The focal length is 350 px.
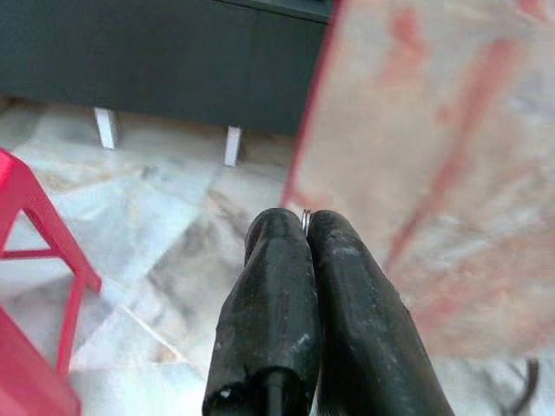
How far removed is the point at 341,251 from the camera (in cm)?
7.1

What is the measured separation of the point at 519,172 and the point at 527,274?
199mm

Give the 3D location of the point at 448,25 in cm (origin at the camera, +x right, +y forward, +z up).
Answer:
(11.7, 23.4, 12.3)

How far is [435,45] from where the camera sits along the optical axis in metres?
0.243

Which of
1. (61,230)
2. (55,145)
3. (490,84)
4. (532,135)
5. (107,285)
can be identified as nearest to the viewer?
(490,84)

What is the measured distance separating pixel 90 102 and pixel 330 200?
2.757ft

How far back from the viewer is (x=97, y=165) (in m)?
1.088

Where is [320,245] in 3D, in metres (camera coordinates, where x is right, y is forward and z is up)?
(0.009, 0.075, -0.008)

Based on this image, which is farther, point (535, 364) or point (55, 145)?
point (55, 145)

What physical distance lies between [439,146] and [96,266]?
2.729 ft

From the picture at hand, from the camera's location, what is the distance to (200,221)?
1.024 meters

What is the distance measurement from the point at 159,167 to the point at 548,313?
1.041 m

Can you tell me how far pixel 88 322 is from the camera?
2.524ft

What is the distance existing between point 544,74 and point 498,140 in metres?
0.059

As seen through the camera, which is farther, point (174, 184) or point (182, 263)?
point (174, 184)

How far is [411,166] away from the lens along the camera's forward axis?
0.319 meters

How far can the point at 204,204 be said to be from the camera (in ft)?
3.511

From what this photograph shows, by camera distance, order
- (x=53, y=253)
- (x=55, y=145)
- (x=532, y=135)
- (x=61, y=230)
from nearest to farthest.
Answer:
(x=532, y=135) < (x=61, y=230) < (x=53, y=253) < (x=55, y=145)

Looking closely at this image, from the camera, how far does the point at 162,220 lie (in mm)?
996

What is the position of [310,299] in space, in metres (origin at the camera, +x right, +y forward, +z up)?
(0.006, 0.060, -0.016)

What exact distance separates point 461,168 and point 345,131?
0.123 m

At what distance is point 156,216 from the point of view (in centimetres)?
100.3

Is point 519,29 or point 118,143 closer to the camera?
point 519,29
